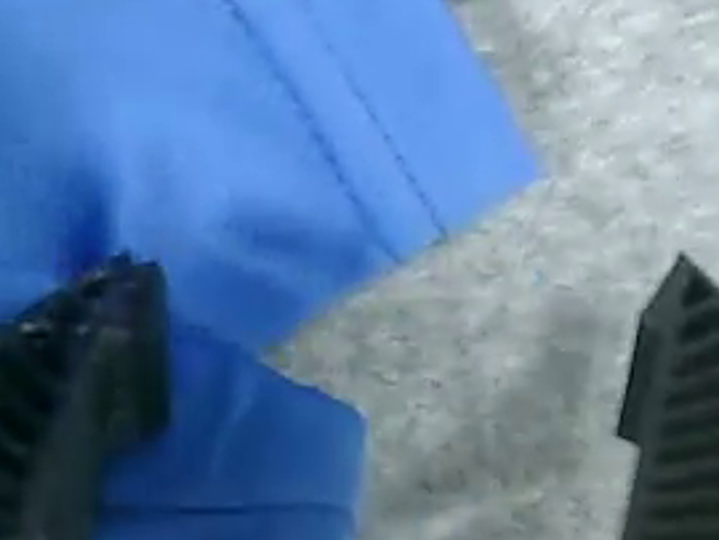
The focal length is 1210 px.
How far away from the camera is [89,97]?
0.13 metres

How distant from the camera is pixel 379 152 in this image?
0.13 meters

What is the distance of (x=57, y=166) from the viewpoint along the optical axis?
0.423ft

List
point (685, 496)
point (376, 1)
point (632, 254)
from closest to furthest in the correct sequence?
point (685, 496)
point (376, 1)
point (632, 254)

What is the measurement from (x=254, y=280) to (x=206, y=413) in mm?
16

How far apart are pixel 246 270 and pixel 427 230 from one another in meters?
0.02

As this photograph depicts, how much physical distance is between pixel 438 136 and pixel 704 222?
0.112ft

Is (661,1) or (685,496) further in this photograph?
(661,1)

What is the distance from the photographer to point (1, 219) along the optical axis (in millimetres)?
131

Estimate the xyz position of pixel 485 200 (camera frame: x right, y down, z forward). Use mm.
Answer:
(13, -8, 133)

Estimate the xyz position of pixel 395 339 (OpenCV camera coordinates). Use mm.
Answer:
(4, 8, 144)

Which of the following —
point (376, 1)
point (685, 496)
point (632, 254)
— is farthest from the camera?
point (632, 254)

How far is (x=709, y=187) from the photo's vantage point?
141 millimetres

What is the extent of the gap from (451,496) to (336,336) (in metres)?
0.03

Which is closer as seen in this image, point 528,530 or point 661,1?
point 661,1

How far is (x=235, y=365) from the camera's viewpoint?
136 mm

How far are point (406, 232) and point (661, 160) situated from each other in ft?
0.10

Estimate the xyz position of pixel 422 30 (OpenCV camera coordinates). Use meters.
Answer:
(0.006, -0.024, 0.124)

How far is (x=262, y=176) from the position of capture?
12.9 centimetres

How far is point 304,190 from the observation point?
13.0 cm

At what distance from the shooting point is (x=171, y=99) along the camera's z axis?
4.96 inches

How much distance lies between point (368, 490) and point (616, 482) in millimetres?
30

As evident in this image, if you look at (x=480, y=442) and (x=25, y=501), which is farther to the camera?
(x=480, y=442)
